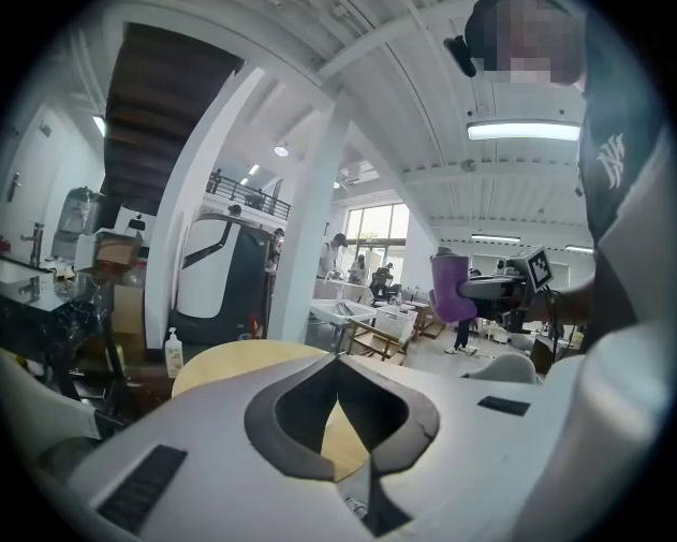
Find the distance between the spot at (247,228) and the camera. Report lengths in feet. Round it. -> 4
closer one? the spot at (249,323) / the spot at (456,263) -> spot at (456,263)
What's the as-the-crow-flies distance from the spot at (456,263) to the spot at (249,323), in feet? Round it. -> 5
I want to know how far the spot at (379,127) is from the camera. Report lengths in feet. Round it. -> 5
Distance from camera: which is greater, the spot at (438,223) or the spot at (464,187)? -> spot at (438,223)
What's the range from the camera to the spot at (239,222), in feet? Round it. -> 4
